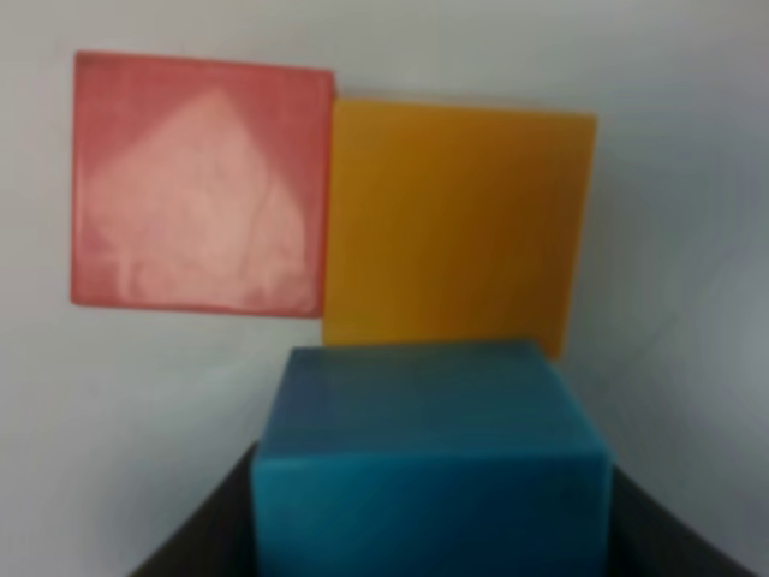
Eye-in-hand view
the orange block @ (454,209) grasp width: 4.0 centimetres
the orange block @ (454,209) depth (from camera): 11.6 centimetres
